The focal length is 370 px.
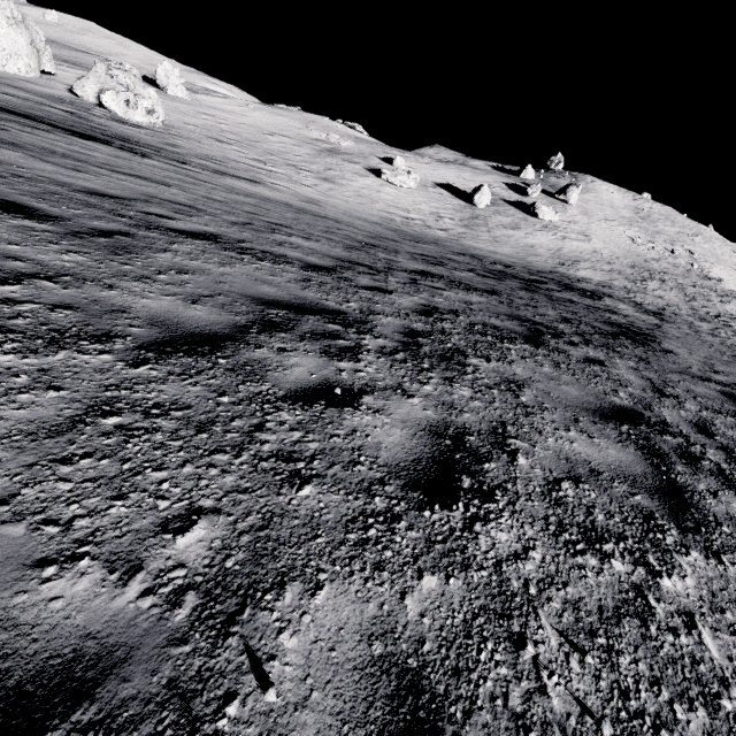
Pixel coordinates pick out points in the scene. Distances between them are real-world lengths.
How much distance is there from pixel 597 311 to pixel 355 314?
1298cm

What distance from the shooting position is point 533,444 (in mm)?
3139

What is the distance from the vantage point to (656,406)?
17.4 ft

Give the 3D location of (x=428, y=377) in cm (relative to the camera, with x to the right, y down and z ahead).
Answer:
(61, 10, 374)

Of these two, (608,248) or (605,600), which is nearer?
(605,600)

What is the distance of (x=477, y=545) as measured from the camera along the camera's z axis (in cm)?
195

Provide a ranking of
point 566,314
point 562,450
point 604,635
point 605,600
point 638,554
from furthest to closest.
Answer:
1. point 566,314
2. point 562,450
3. point 638,554
4. point 605,600
5. point 604,635

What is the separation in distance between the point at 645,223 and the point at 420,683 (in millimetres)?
71374

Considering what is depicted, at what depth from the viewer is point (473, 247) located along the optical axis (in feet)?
86.0

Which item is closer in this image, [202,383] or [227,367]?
[202,383]

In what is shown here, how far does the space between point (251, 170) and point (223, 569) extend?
26706 millimetres

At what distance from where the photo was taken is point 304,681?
120 cm

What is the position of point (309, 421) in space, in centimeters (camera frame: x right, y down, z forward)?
(-39, 36, 248)

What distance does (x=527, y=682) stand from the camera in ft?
4.63

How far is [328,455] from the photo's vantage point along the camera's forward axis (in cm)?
222

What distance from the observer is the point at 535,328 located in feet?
25.5

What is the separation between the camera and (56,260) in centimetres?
348

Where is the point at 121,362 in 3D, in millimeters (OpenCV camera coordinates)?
(-1610, -34, 2402)

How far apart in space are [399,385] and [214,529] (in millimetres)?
2103

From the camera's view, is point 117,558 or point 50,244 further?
point 50,244

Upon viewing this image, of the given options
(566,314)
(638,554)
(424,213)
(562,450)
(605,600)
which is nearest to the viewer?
(605,600)

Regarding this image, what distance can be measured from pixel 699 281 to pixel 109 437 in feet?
162

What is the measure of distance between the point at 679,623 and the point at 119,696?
249 cm
